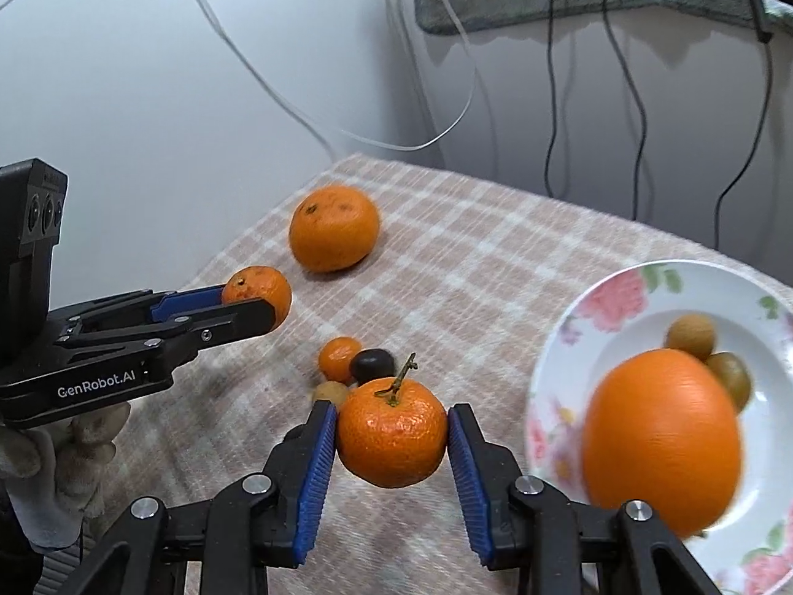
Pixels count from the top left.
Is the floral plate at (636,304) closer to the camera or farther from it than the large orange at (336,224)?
Closer.
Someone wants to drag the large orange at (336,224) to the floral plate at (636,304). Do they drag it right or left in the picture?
Right.
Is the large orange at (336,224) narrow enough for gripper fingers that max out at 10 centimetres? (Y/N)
Y.
